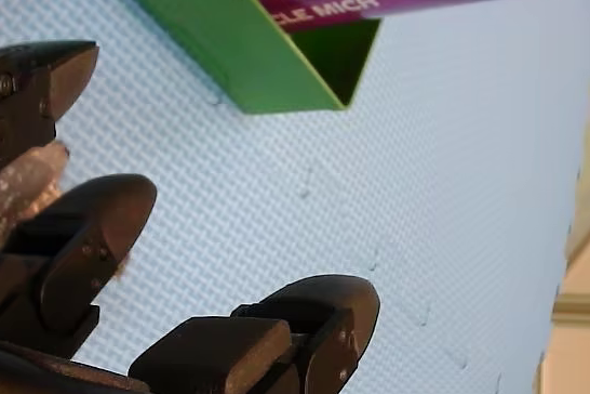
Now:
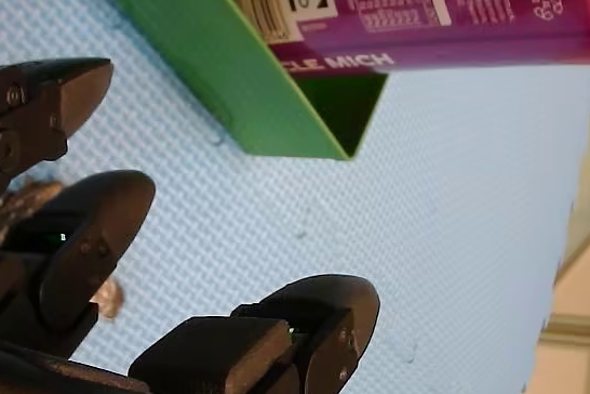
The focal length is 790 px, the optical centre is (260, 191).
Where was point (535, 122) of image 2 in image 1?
[534, 87]
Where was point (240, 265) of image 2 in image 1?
[244, 224]
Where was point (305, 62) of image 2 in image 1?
[294, 13]
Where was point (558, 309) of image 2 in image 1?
[573, 289]
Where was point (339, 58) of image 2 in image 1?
[326, 6]
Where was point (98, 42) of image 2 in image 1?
[92, 7]
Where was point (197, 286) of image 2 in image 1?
[202, 244]
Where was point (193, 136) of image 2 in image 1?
[191, 97]
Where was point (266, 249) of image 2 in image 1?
[269, 208]
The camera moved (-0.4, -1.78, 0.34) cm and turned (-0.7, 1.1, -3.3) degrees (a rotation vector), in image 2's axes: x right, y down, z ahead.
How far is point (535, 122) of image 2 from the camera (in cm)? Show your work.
In image 1: (534, 87)
Lens distortion: too large to triangulate
Depth ≈ 44.3 cm
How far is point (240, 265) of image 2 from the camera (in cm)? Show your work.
In image 1: (244, 224)
Lens distortion: small
Without the rotation = (244, 224) rotated by (0.7, -1.1, 3.3) degrees = (227, 213)
Disparity in y = 213 - 265 = -52 px
Pixels from centre = 213 - 191 = 22 px
Depth = (focal length * move down - pixels from centre * move ahead) / disparity = (790 * (-1.78) - 22 * 0.34) / (-52) = (-1406.2 - 7.48) / (-52) = -1413.68 / (-52) = 27.2 cm
